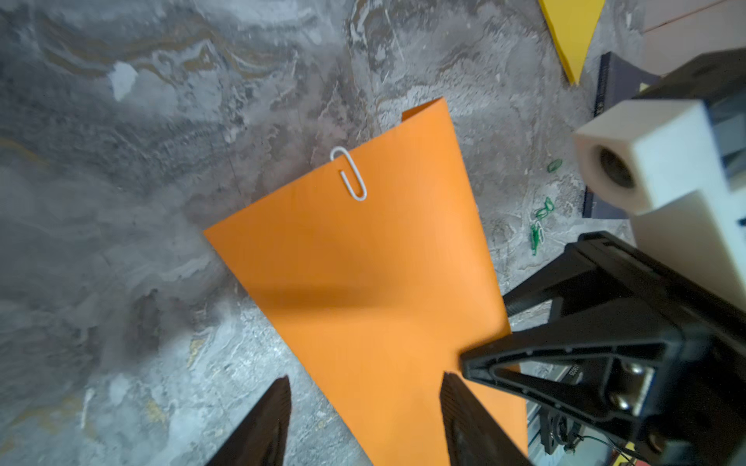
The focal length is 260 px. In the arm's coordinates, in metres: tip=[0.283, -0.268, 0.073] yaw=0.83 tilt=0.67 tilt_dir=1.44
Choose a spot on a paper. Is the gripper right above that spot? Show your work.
Paper: pixel (366, 397)
Spot straight below the gripper: (330, 348)
Gap right in the image ≈ 0.021 m
Gap up in the image ≈ -0.031 m
Image right, in the arm's axes = (cos(yaw), sin(yaw)) = (cos(0.83), sin(0.83)) = (0.675, 0.738)
Image up, in the arm's axes = (-sin(yaw), cos(yaw)) = (-0.738, 0.675)
Move = gap right × image right + gap up × image up = 0.021 × (0.675, 0.738) + (-0.031) × (-0.738, 0.675) = (0.037, -0.005) m
New position = tip + move = (0.283, -0.268) + (0.037, -0.005) = (0.320, -0.273) m
Distance to move = √(0.037² + (-0.005)²) = 0.037 m
Lined up (within 0.02 m)? 0.037 ≥ 0.02, so no
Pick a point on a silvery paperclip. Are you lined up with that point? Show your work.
Silvery paperclip: pixel (349, 174)
Spot straight below the gripper: (330, 348)
Gap right in the image ≈ 0.000 m
Gap up in the image ≈ 0.072 m
Image right, in the arm's axes = (cos(yaw), sin(yaw)) = (cos(0.83), sin(0.83)) = (0.675, 0.738)
Image up, in the arm's axes = (-sin(yaw), cos(yaw)) = (-0.738, 0.675)
Move = gap right × image right + gap up × image up = 0.000 × (0.675, 0.738) + 0.072 × (-0.738, 0.675) = (-0.053, 0.049) m
New position = tip + move = (0.283, -0.268) + (-0.053, 0.049) = (0.230, -0.219) m
Distance to move = √((-0.053)² + 0.049²) = 0.072 m
Lined up (within 0.02 m)? 0.072 ≥ 0.02, so no
